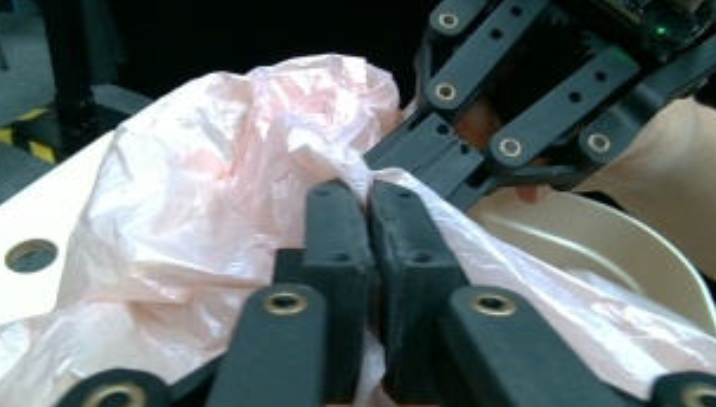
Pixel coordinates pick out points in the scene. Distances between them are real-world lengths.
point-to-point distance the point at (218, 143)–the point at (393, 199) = 2 inches
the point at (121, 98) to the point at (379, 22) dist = 39 inches
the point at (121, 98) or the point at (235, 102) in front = the point at (235, 102)
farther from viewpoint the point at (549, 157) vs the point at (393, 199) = the point at (549, 157)
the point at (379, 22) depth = 47 inches
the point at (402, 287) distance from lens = 3 inches
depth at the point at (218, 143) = 5 inches
